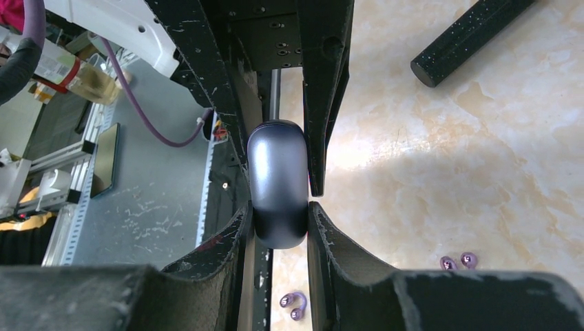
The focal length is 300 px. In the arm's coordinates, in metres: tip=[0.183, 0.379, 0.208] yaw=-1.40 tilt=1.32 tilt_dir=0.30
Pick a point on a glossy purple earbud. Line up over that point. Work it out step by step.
Glossy purple earbud: at (288, 299)
Where the gripper would land: (284, 208)
Gap right in the picture ≈ -0.098 m
Gap up in the picture ≈ -0.041 m
Picture right, in the arm's axes = (cos(yaw), sin(yaw)) = (cos(-1.40), sin(-1.40)) = (0.170, -0.985)
Picture up, in the arm's axes = (-sin(yaw), cos(yaw)) = (0.985, 0.170)
Move = gap right × picture right + gap up × picture up = -0.098 × (0.170, -0.985) + (-0.041) × (0.985, 0.170) = (-0.057, 0.090) m
New position = tip + move = (0.183, 0.379) + (-0.057, 0.090) = (0.126, 0.469) m
Distance to move = √((-0.057)² + 0.090²) = 0.107 m
Lined up to begin with (within 0.02 m)? 0.107 ≥ 0.02, so no
